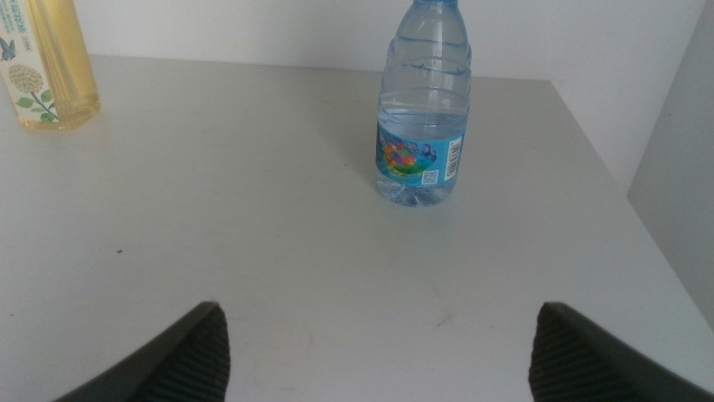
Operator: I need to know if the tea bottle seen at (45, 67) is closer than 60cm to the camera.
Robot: yes
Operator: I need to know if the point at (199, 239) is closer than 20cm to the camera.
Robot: no
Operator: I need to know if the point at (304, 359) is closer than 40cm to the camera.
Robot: yes
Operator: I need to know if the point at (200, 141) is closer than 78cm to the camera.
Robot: yes
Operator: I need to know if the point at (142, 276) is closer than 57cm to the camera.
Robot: yes
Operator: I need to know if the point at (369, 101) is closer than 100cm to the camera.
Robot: yes
